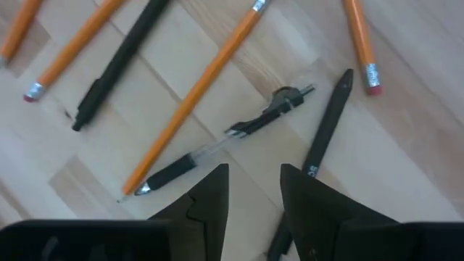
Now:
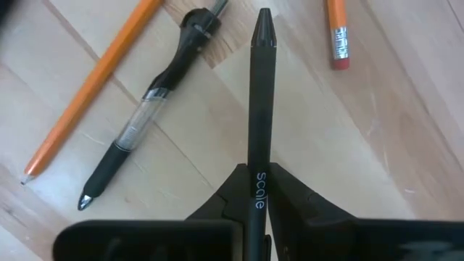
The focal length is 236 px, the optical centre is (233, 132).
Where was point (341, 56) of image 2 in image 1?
[373, 84]
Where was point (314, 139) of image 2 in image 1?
[358, 154]
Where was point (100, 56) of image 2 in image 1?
[183, 98]
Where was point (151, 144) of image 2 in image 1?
hidden
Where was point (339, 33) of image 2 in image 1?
[369, 67]
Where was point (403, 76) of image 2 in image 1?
[431, 95]
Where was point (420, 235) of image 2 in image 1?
on the gripper
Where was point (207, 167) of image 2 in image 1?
[267, 183]
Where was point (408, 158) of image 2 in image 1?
[450, 167]
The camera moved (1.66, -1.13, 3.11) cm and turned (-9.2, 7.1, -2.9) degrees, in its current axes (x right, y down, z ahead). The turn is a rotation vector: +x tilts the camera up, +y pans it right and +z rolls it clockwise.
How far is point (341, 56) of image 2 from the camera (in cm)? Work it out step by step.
In image 1: (373, 84)
Lens distortion: small
Corrected for the turn = (373, 84) rotated by (9.2, -7.1, 2.9) degrees = (344, 54)
Parallax in x = 344 − 341 = 3 px, too small to triangulate
Estimated depth ≈ 11.3 cm
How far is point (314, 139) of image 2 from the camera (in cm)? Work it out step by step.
In image 1: (358, 154)
Lens distortion: small
Corrected for the turn = (358, 154) rotated by (9.2, -7.1, 2.9) degrees = (322, 121)
Parallax in y = 121 − 139 = -18 px
Pixels from centre = 121 − 132 = -11 px
Depth = (focal length × move down − pixels from centre × move ahead) / parallax = (236 × (-1.13) − (-11) × 3.11) / (-18) = (-266.68 − (-34.21)) / (-18) = -232.47 / (-18) = 12.9 cm
